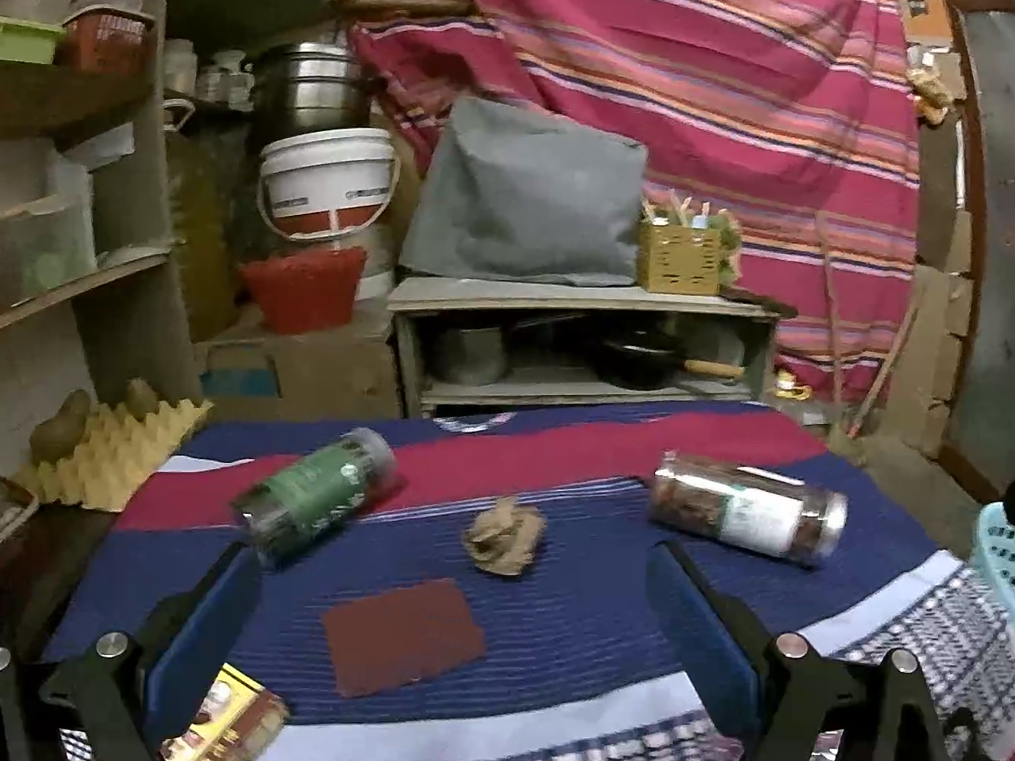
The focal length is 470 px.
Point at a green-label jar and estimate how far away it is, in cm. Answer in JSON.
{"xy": [317, 491], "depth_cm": 32.7}
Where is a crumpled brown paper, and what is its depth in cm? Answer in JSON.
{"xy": [504, 537], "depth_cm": 29.0}
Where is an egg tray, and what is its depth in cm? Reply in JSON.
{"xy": [100, 456], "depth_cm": 56.8}
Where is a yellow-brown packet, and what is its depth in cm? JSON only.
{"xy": [222, 724], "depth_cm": 17.7}
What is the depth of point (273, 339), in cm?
72.7
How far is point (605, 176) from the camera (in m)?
0.749
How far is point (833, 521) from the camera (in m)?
0.235
